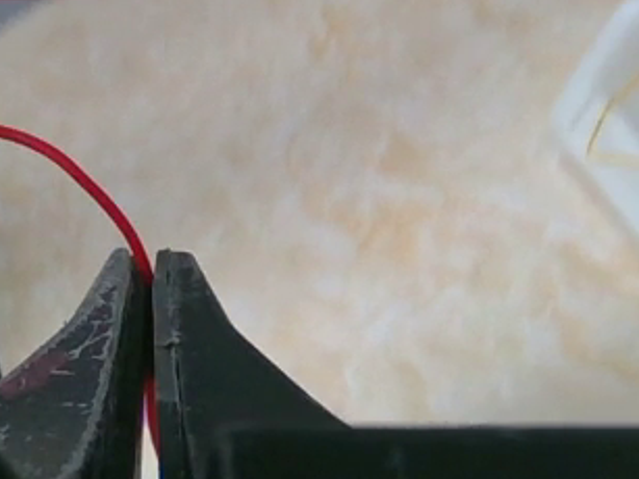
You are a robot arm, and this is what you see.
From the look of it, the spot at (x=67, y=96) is sixty-two centimetres from the camera.
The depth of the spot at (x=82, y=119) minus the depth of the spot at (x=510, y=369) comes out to nineteen centimetres.
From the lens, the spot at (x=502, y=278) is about forty-four centimetres away.
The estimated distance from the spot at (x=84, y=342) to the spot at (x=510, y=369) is thirty-three centimetres.
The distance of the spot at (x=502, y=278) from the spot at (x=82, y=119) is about thirty-one centimetres.
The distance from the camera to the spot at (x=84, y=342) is ten centimetres.
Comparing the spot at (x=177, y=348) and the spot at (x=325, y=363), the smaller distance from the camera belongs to the spot at (x=177, y=348).
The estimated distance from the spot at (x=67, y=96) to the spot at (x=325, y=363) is thirty centimetres.
